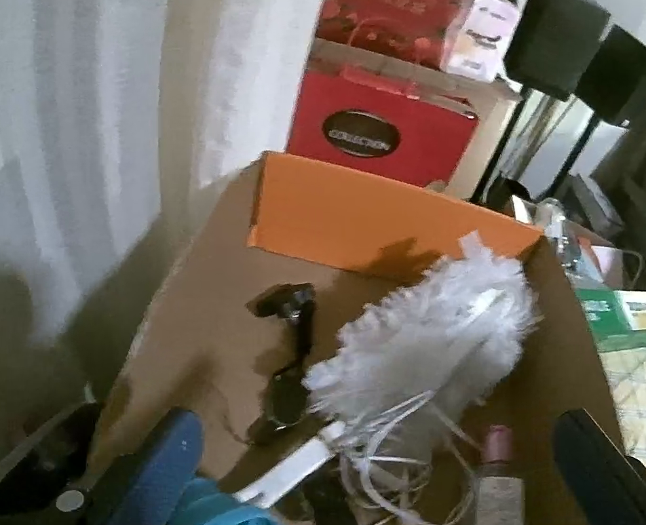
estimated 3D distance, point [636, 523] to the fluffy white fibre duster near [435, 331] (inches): 7.7
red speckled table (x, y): can't see any red speckled table
